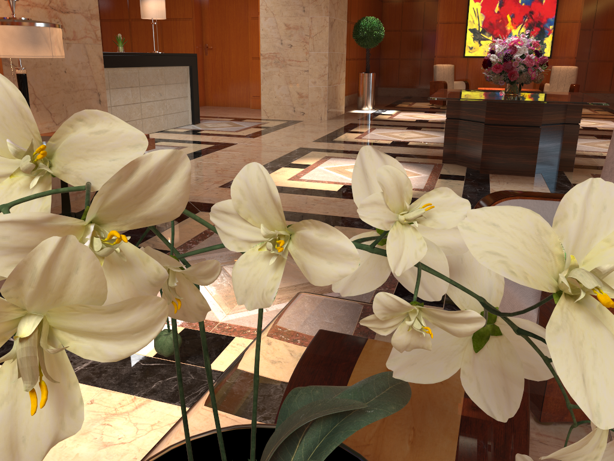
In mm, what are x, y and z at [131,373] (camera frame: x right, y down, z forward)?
(-642, 599, 1946)

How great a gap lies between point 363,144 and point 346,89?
18.2 ft

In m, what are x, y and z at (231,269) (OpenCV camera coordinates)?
(-0.41, 0.33, 2.90)

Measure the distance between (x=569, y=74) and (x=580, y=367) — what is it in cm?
1344

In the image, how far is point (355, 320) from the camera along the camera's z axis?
132cm

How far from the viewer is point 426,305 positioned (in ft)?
8.21

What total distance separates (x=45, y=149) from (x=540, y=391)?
1.01 metres

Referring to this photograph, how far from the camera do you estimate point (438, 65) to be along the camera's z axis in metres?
12.7

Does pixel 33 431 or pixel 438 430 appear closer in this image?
pixel 33 431

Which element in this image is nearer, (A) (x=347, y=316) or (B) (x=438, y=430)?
(B) (x=438, y=430)

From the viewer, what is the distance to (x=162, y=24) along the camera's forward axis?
11680 mm

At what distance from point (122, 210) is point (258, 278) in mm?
94

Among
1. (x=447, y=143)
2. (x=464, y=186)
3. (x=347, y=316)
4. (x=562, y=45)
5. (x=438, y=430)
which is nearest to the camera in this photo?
(x=438, y=430)

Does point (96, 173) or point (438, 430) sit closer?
point (96, 173)

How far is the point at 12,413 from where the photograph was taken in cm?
27

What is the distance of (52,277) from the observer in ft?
0.79

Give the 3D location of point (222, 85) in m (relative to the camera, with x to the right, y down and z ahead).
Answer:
(-1.92, -2.79, 12.02)

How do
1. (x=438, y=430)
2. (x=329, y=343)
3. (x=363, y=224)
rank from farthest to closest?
(x=363, y=224) → (x=329, y=343) → (x=438, y=430)

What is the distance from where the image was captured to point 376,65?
15.5 metres

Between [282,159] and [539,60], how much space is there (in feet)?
9.46

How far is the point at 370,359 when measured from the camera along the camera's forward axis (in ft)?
3.76

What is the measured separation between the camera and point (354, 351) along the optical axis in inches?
46.4
